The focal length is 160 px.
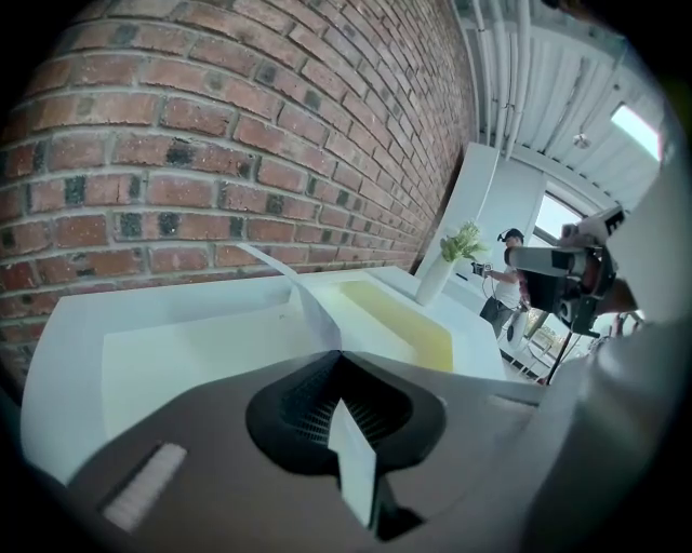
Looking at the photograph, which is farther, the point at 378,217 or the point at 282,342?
the point at 378,217

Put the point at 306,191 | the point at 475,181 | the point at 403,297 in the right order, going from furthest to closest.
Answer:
the point at 475,181, the point at 403,297, the point at 306,191

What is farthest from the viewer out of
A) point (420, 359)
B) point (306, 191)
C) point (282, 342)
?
point (306, 191)

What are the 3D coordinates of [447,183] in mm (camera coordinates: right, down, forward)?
(850, -745, 1106)

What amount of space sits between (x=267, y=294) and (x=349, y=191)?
1.154ft

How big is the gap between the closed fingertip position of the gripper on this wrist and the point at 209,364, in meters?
0.182

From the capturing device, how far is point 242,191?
0.250 metres

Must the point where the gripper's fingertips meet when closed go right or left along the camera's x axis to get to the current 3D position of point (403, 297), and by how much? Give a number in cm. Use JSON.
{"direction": "right", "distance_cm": 14.2}

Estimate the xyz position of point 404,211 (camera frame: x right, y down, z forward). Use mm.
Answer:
(312, -318, 771)

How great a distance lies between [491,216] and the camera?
1679mm

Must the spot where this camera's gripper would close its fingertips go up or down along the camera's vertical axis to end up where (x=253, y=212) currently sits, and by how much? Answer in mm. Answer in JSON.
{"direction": "up", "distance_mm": 173}

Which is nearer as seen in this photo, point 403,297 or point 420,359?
point 420,359

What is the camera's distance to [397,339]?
1.055ft

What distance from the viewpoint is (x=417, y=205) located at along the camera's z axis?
0.866m

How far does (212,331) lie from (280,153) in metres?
0.327

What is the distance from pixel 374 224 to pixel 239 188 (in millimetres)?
491

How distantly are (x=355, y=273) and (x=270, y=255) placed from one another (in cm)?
22.0

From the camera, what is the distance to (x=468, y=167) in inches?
39.44

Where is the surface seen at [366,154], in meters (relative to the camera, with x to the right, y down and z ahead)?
(0.065, -0.343, 0.408)

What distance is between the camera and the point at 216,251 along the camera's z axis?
0.265 metres

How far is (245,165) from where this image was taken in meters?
0.230

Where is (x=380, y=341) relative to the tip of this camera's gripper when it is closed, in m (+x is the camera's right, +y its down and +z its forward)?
(0.064, 0.081, 0.192)

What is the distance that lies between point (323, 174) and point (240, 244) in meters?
0.248

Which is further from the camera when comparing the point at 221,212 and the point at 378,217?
the point at 378,217

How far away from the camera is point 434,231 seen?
4.620 ft

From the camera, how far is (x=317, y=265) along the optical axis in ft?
1.639

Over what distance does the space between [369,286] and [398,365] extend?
1.034 feet
